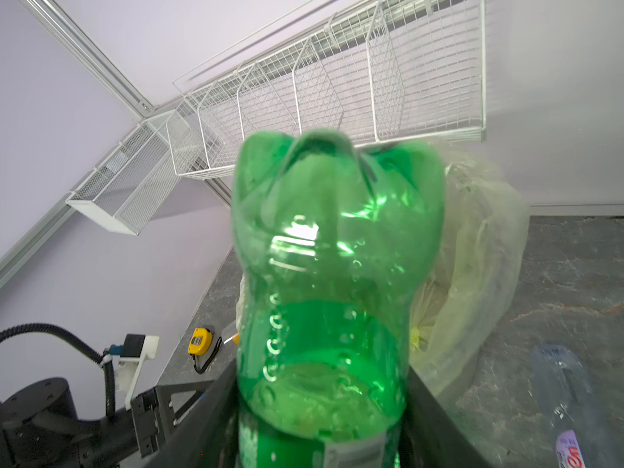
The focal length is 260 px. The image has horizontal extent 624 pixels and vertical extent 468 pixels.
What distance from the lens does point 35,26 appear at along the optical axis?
1.749 feet

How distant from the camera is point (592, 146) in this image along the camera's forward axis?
0.38m

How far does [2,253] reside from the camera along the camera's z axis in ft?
1.65

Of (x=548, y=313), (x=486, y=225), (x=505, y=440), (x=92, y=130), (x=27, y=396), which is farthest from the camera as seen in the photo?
(x=92, y=130)

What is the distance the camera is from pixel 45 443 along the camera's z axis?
279 mm

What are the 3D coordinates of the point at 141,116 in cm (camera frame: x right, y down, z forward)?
(-44.2, -28.6, 67.7)

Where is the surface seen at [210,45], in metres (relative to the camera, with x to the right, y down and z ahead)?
(-0.186, -0.324, 0.476)

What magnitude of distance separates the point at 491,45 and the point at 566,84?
0.11m

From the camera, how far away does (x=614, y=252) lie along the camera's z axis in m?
0.39

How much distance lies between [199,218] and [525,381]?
0.83 metres

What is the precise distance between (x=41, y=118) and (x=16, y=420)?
550 millimetres

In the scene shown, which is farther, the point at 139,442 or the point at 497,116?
the point at 497,116

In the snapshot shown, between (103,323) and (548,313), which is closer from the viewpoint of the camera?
(548,313)

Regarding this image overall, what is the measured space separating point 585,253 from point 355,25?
1.539ft

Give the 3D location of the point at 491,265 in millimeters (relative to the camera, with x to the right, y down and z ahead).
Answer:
(132, 21, 192)

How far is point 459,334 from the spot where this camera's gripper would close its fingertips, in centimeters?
12.5

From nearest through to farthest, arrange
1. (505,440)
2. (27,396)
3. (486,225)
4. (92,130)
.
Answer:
(486,225) < (27,396) < (505,440) < (92,130)

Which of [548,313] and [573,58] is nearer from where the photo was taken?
[573,58]

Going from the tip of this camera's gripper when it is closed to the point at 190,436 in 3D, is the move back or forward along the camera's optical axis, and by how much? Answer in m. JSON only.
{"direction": "back", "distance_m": 0.030}

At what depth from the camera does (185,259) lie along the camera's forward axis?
788 mm

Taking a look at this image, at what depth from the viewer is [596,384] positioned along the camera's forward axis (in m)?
0.33

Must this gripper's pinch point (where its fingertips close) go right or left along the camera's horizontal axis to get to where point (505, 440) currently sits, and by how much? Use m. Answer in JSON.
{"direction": "right", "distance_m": 0.243}

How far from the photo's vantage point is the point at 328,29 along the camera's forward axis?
34.7cm

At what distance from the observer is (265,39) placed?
42.5 centimetres

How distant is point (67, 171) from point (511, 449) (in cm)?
90.6

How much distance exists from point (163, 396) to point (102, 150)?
0.56 m

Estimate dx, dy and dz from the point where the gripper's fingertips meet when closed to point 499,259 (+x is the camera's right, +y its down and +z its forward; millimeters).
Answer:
(133, -31, 98)
